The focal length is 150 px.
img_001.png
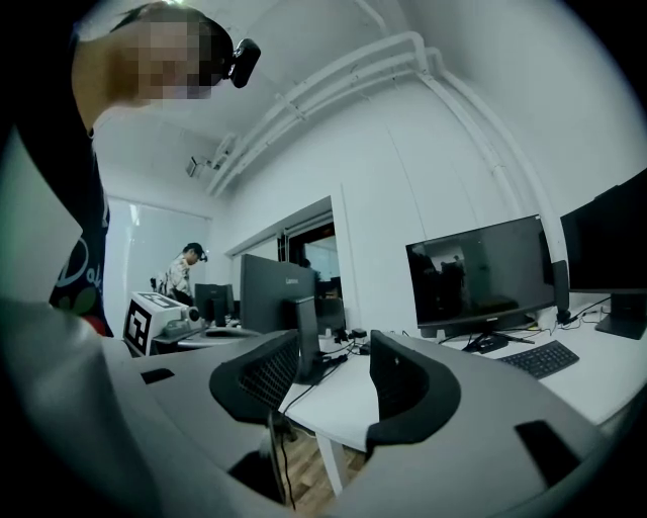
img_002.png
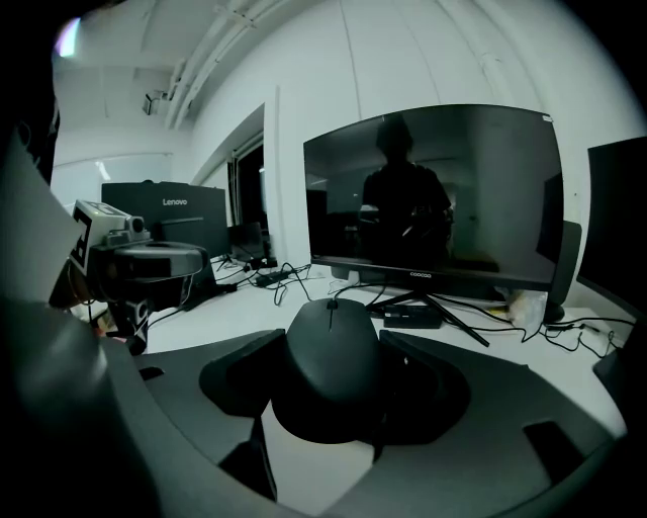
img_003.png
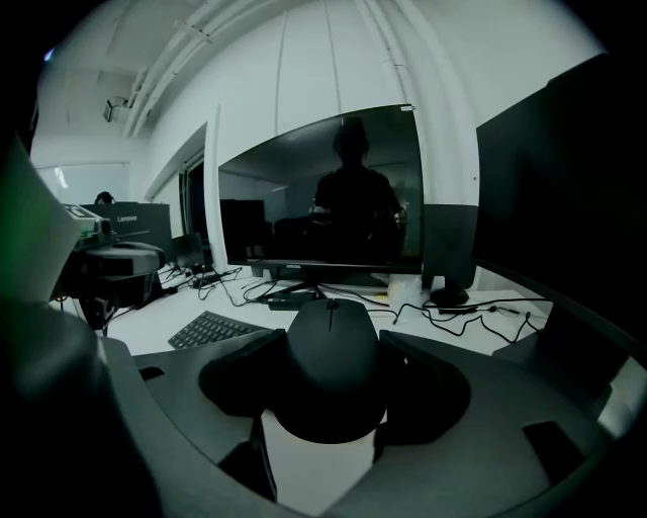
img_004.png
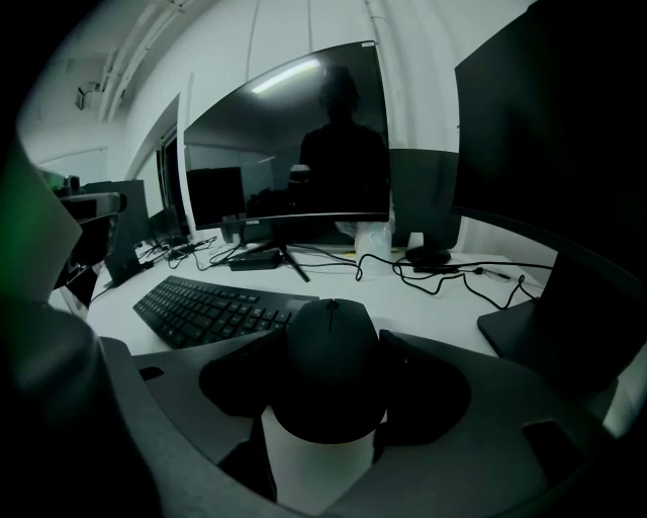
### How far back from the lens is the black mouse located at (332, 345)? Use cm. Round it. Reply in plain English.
8 cm.

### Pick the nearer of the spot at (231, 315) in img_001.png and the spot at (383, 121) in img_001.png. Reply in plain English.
Pretty sure it's the spot at (383, 121) in img_001.png.

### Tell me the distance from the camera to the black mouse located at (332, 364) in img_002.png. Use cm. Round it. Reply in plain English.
Around 6 cm.

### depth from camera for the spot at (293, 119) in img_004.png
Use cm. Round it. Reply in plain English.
Approximately 23 cm.

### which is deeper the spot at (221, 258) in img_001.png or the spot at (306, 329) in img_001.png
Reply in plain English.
The spot at (221, 258) in img_001.png is the more distant one.

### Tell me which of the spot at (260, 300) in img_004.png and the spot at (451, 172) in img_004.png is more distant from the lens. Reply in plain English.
The spot at (451, 172) in img_004.png is the more distant one.

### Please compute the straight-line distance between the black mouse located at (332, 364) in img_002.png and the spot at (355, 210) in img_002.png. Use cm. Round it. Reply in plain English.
About 34 cm, straight-line.

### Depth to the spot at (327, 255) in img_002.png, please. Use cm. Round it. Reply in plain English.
Looks like 43 cm.

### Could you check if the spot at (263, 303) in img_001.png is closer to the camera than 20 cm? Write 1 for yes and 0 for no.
0

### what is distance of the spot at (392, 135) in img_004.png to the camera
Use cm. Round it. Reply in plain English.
The spot at (392, 135) in img_004.png sits about 35 cm away.

